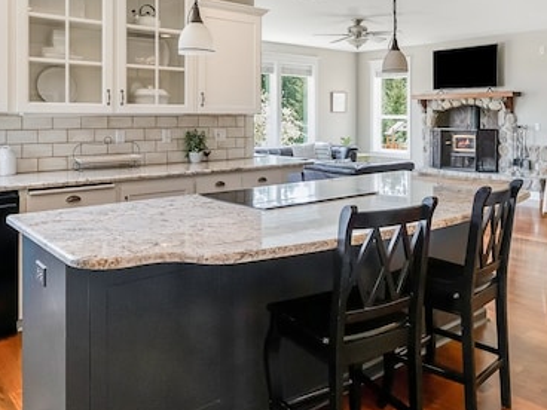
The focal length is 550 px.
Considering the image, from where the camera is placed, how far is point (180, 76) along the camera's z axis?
429 cm

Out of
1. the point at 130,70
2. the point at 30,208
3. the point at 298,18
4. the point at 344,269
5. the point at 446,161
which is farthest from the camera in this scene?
the point at 446,161

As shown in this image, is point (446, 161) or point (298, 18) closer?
point (298, 18)

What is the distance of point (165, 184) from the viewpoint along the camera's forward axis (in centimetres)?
390

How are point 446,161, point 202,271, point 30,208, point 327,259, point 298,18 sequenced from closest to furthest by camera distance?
point 202,271 → point 327,259 → point 30,208 → point 298,18 → point 446,161

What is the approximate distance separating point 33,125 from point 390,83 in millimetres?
7829

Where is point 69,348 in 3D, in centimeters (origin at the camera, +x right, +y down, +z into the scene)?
(-63, 44, 179)

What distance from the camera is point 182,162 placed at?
467 centimetres

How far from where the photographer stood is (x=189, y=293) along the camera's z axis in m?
2.04

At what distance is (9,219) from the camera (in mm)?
2168

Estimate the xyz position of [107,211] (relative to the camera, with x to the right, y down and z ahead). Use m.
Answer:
(-0.69, 0.02, 2.35)

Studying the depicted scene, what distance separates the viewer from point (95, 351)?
6.03 feet

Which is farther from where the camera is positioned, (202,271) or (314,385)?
(314,385)

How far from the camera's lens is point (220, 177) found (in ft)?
13.7

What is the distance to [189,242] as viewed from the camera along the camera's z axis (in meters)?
1.79

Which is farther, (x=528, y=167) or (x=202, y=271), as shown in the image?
(x=528, y=167)

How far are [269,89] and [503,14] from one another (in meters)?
4.09

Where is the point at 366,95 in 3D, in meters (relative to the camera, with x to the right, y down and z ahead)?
(1.84, -2.16, 10.73)

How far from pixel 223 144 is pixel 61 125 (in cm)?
141

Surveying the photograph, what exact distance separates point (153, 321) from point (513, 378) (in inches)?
72.8

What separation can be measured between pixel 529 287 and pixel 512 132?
4818 millimetres

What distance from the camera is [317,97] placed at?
1014 centimetres

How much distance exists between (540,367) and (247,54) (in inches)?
125
